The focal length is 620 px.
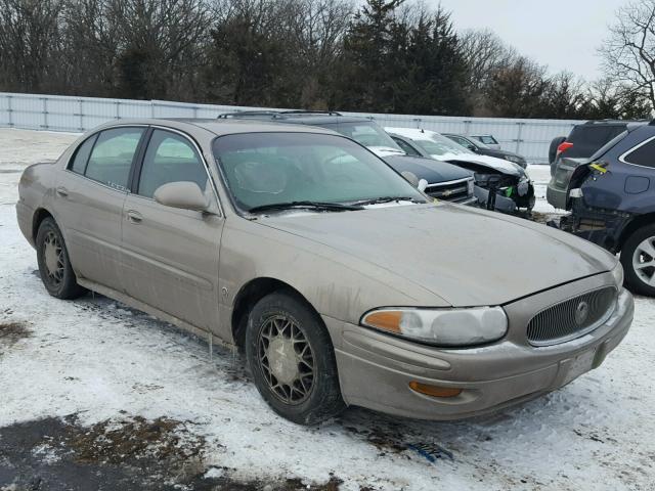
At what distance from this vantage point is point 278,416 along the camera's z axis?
10.7 feet

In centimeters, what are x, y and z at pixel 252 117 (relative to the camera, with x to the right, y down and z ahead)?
(-123, -210, 1017)

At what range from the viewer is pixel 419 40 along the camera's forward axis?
37500 millimetres

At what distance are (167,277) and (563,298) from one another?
2260 millimetres

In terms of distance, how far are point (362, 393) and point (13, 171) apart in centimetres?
1346

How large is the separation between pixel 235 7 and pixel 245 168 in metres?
46.4

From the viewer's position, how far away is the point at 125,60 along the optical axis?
37750 millimetres

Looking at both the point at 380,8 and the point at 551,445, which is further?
the point at 380,8

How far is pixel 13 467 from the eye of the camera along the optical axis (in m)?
2.79

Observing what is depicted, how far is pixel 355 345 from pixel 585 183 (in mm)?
4179

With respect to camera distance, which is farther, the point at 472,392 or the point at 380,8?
the point at 380,8

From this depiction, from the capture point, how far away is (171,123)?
4.24 m

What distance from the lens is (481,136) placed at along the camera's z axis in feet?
70.9

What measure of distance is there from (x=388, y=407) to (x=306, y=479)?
0.48 m

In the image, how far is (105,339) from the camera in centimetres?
429

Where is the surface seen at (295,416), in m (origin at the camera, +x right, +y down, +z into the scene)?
(-0.16, 0.87, 3.15)

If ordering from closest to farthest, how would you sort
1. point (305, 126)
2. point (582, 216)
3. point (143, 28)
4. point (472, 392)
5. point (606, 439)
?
point (472, 392) < point (606, 439) < point (305, 126) < point (582, 216) < point (143, 28)

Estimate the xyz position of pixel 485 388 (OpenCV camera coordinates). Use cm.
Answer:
(67, 61, 264)

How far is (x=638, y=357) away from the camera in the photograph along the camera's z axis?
14.2ft

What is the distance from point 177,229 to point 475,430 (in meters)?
2.03

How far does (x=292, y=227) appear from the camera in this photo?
328cm

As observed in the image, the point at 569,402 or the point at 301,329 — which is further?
the point at 569,402

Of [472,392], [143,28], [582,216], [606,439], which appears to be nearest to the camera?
[472,392]
